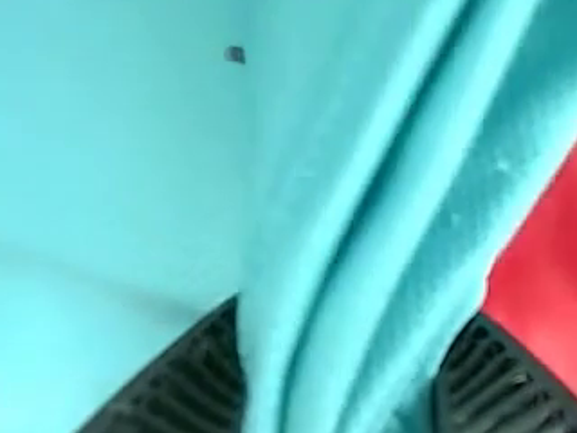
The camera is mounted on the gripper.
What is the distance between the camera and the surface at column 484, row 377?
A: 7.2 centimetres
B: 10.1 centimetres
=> B
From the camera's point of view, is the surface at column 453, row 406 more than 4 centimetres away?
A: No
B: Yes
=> B
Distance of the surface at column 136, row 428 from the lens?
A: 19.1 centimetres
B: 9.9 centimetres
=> B
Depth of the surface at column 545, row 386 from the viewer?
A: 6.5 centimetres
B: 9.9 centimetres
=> B
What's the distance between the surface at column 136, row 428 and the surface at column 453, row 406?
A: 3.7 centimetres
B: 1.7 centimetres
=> A
